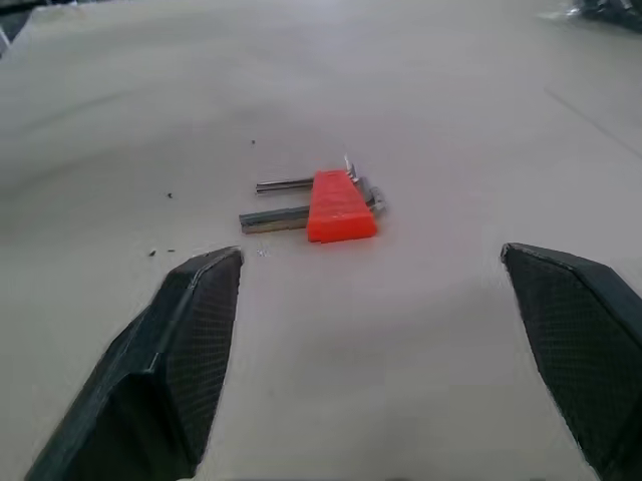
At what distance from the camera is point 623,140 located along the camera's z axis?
22.8cm

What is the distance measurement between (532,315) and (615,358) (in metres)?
0.026

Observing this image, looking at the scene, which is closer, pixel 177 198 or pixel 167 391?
pixel 167 391

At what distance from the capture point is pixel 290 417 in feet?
0.273

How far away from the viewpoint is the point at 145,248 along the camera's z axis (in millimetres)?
182

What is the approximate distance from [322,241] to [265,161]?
0.071 meters

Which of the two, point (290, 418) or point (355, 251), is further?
point (355, 251)

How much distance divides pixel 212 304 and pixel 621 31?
1.467 feet

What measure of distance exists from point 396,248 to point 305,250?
40 millimetres

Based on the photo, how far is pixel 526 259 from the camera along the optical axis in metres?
0.091

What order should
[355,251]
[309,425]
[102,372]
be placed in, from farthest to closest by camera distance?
[355,251]
[309,425]
[102,372]

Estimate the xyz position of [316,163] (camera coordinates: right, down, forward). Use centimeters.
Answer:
(-0.1, -4.2, 22.1)

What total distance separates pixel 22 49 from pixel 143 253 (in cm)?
35.0

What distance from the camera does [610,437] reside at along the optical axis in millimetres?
64

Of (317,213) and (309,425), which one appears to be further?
(317,213)

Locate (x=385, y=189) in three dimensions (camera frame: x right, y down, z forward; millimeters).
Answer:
(35, -26, 203)

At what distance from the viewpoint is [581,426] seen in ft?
0.233

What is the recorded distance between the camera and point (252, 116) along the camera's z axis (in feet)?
0.862

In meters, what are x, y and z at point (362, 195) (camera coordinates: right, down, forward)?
(0.023, -0.022, 0.200)

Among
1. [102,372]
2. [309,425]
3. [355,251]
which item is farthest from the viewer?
[355,251]

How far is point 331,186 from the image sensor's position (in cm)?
19.8

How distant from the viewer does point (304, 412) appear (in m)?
0.086

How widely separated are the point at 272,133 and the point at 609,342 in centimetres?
21.4
